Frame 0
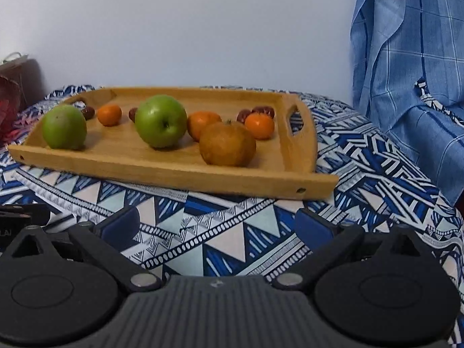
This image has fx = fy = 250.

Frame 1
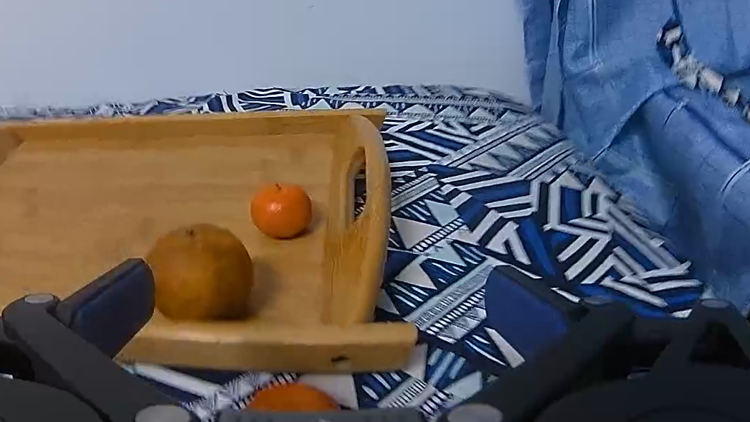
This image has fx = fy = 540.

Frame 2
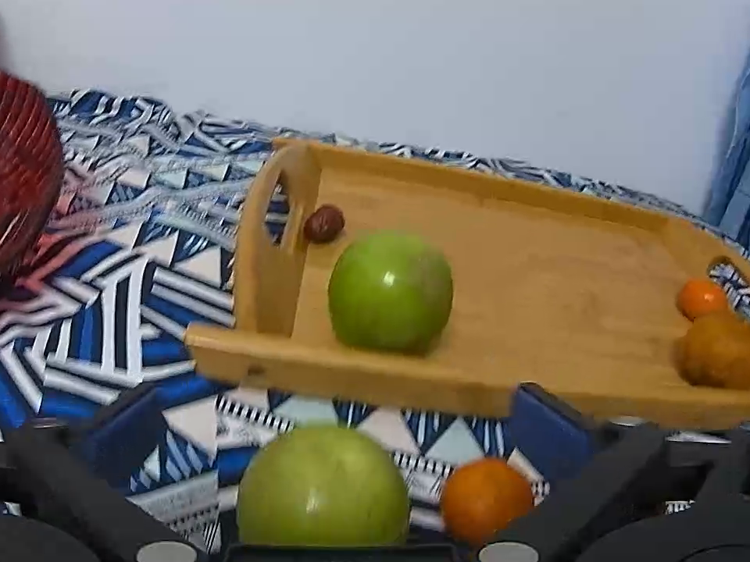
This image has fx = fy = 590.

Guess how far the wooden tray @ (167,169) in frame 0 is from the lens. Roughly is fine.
It's about 8 in away.
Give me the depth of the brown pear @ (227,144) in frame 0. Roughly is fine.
Its depth is about 8 in.
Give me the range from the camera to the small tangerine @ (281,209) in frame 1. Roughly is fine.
It's 12 in away.
